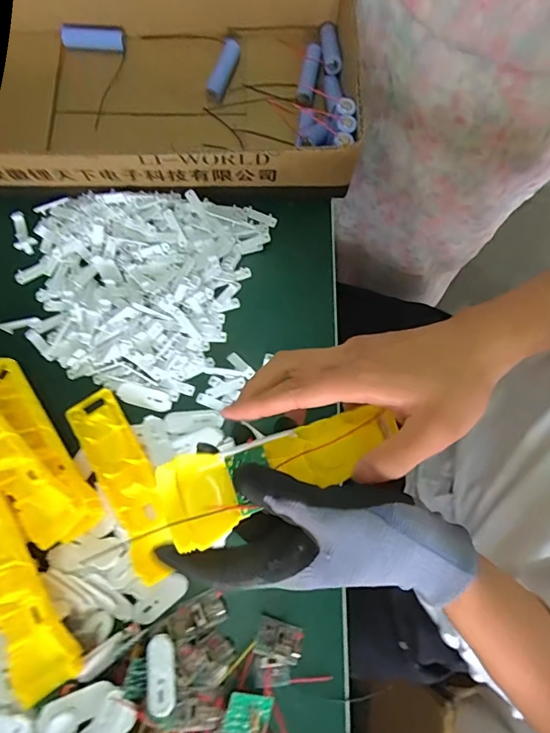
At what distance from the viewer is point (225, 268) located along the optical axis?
0.435 meters

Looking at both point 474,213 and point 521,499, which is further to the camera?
point 474,213

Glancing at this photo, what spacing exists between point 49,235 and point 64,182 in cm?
5.1

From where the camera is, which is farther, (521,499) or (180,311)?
(180,311)

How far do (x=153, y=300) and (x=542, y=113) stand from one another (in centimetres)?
39.2

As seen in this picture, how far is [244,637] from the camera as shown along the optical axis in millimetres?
366

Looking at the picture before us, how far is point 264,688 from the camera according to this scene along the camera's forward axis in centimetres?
34.9

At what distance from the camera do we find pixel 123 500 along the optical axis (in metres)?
0.368

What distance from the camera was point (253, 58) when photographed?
0.479 metres

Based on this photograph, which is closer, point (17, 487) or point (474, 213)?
point (17, 487)

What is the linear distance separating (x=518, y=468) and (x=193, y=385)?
0.280m

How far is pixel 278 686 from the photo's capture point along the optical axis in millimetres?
351

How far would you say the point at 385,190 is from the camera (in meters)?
0.568

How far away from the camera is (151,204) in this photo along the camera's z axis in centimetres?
43.0

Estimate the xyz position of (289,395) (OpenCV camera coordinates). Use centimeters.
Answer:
(0.9, 1.7, 26.1)

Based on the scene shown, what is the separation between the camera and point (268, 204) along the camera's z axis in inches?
17.77

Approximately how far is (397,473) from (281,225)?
0.968ft

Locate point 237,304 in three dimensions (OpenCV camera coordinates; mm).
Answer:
(-36, -60, 432)

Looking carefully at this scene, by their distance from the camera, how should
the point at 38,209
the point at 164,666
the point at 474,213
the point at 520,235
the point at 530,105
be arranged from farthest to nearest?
the point at 520,235 → the point at 474,213 → the point at 38,209 → the point at 530,105 → the point at 164,666

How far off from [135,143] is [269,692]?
20.42 inches

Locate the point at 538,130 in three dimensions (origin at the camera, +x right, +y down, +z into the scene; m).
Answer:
(0.246, -0.221, 0.422)

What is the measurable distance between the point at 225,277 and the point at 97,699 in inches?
13.89

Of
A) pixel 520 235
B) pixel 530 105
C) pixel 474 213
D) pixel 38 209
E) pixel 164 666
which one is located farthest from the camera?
pixel 520 235
